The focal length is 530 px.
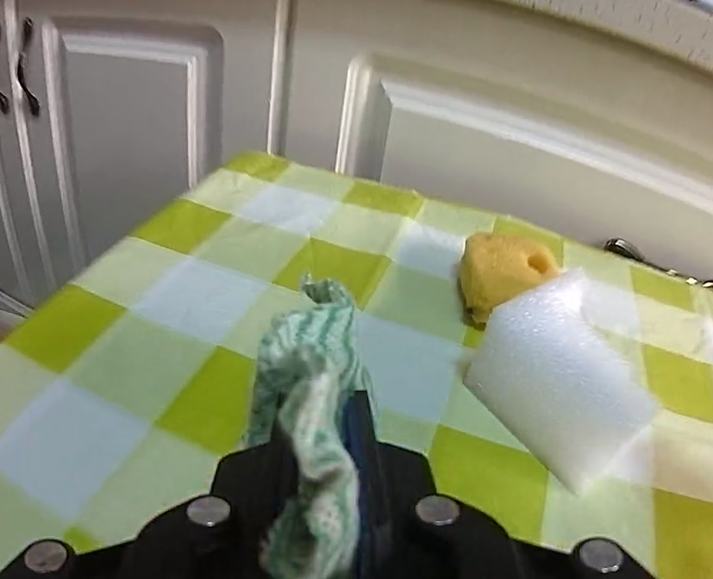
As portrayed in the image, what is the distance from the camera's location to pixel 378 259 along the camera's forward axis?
333 millimetres

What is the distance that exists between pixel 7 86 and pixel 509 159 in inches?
24.03

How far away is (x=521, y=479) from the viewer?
214mm

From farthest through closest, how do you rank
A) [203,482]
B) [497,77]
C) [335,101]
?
[335,101]
[497,77]
[203,482]

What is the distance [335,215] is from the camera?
0.371 m

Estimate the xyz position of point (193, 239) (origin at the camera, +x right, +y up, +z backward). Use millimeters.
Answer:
(-103, 31, -324)

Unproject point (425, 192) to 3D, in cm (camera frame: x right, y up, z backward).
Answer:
(6.0, 8.3, -44.9)

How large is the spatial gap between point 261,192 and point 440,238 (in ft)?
0.441

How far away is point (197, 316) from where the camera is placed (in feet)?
0.885

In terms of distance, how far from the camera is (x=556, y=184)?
0.404m

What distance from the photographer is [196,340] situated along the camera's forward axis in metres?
0.255

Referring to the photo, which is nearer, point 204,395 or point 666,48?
point 204,395

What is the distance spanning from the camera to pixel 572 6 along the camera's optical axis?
11.86 inches

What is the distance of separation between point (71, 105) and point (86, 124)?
3.2 cm

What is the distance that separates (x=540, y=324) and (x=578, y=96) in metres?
0.231

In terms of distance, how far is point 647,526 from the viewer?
196mm

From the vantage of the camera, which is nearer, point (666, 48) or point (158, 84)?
point (666, 48)

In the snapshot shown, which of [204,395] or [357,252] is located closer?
[204,395]

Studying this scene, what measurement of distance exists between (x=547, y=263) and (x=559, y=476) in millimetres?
132

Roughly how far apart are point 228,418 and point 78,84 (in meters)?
0.487

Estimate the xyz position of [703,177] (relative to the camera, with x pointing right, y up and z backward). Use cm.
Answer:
(27.8, 8.7, -35.3)

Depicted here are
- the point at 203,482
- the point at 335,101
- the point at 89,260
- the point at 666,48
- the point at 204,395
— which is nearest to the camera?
the point at 203,482

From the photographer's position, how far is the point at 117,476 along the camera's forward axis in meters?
0.188
